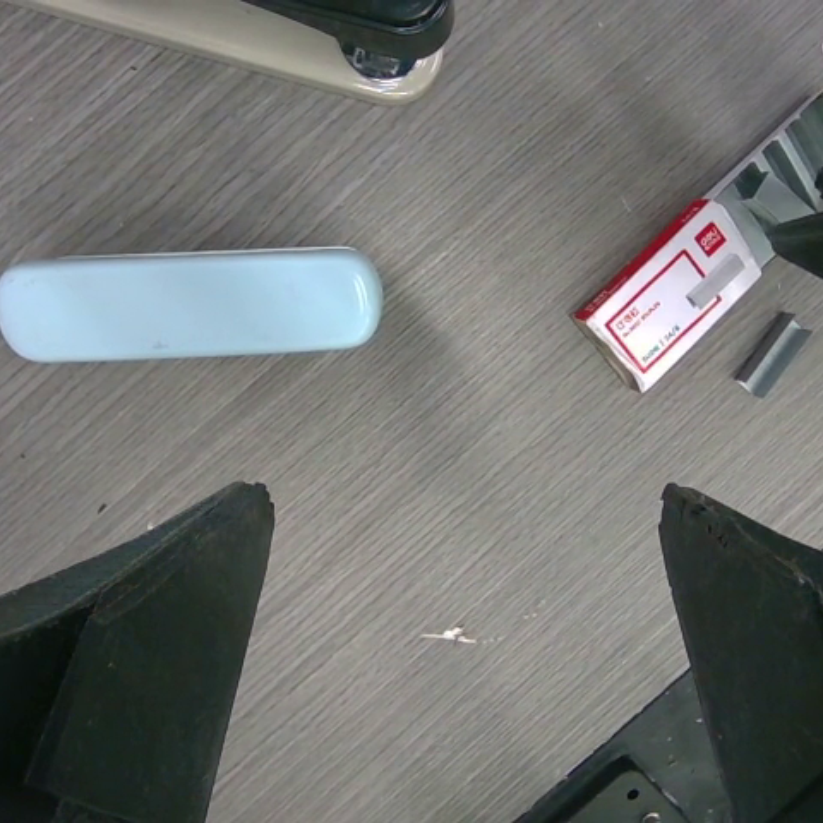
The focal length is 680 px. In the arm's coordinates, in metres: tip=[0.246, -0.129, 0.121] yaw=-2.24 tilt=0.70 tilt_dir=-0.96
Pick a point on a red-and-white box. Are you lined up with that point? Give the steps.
Red-and-white box: pixel (695, 270)
Going straight down, the gripper lands at: (397, 403)
Error right in the image ≈ 0.113 m
Error up in the image ≈ 0.050 m
Image right, in the arm's axes = (cos(yaw), sin(yaw)) = (cos(-2.24), sin(-2.24)) = (-0.620, -0.784)
Image up, in the arm's axes = (-sin(yaw), cos(yaw)) = (0.784, -0.620)
Move = error right · image right + error up · image up = 0.113 · (-0.620, -0.784) + 0.050 · (0.784, -0.620) = (-0.031, -0.120) m
Target = tip + move = (0.246, -0.129) + (-0.031, -0.120) = (0.215, -0.249) m
Length of the move = √((-0.031)² + (-0.120)²) = 0.124 m
Lined up (within 0.02 m)? 0.124 ≥ 0.02, so no
